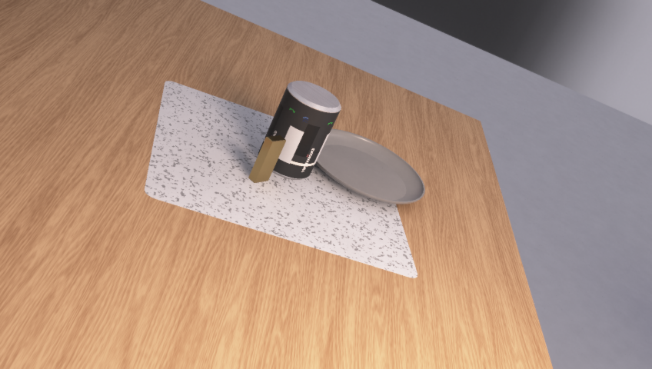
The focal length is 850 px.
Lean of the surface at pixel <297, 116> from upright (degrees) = 0
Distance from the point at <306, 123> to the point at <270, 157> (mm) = 63
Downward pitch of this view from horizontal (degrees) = 25
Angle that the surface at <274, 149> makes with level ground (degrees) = 90
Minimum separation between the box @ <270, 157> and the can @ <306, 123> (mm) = 20
